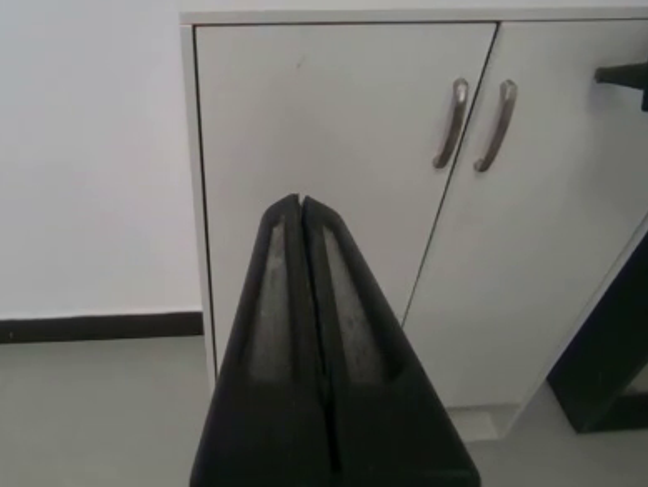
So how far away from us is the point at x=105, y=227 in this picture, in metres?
0.772 m
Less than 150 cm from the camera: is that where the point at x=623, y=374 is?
Yes
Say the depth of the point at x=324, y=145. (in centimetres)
44.7 cm
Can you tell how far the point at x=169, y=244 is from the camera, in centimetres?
81.8 cm
